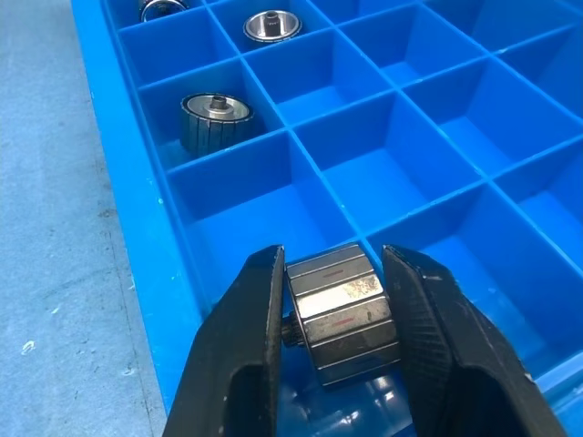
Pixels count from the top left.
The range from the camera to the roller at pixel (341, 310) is 8.5 cm.
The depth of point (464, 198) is 12.2 cm.
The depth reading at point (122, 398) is 12.1 cm.
